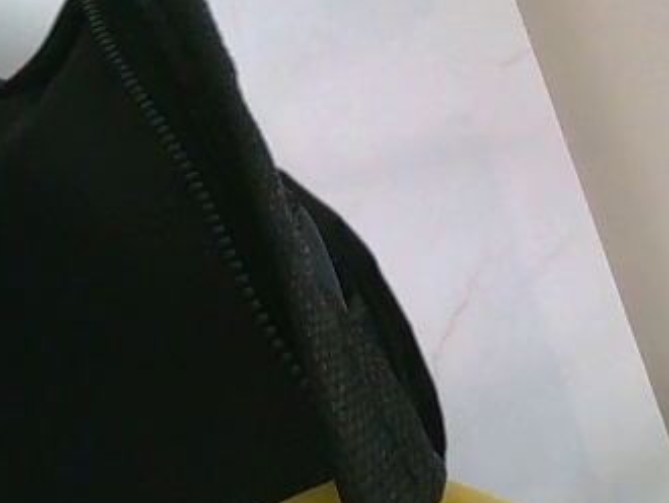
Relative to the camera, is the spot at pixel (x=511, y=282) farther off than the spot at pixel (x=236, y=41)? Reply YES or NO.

YES

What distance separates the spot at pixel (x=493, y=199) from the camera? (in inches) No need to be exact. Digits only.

24

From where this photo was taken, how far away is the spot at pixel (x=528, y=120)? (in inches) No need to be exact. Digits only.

26

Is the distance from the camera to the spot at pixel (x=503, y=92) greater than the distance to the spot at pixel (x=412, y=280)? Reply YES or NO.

YES

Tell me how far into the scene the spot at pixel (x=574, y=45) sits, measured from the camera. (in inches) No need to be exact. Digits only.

30

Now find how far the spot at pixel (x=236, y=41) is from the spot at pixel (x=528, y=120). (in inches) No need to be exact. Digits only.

12

